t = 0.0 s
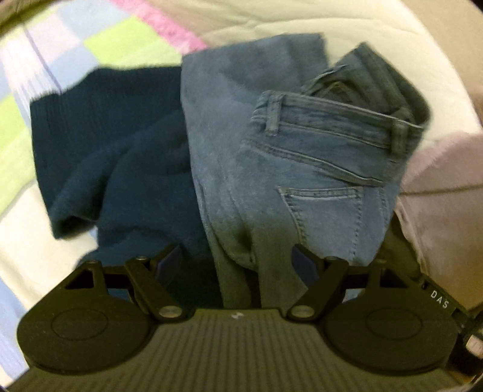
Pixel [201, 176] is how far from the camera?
about 19.7 centimetres
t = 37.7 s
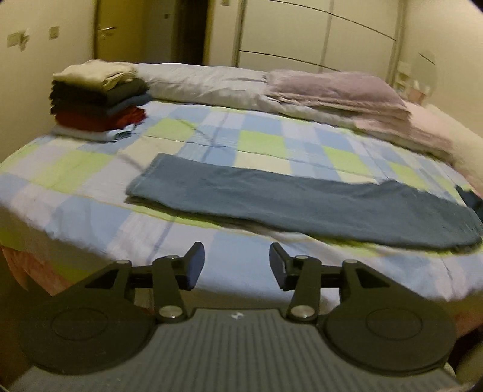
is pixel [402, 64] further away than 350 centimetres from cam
nope
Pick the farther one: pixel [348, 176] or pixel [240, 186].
pixel [348, 176]
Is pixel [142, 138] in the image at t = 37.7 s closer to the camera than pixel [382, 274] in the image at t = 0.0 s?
nope
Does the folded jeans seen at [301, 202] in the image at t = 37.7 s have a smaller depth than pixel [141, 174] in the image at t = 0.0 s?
nope
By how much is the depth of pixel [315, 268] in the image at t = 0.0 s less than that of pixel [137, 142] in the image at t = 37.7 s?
45.2 centimetres
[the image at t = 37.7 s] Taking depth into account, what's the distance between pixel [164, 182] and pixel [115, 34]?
about 198.3 centimetres
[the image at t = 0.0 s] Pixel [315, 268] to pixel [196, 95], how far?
about 21.6 centimetres
